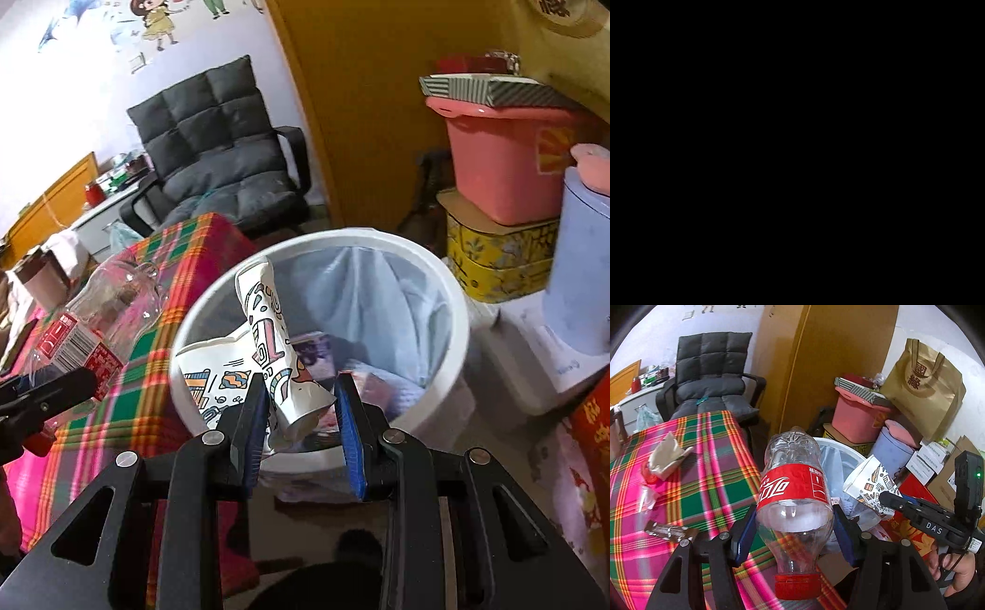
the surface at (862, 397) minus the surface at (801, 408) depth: -143 mm
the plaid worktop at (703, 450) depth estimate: 241 mm
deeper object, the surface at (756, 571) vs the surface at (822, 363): the surface at (822, 363)
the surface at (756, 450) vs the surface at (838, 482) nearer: the surface at (838, 482)
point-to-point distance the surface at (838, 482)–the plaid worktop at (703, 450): 339 mm
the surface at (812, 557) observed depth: 83 mm
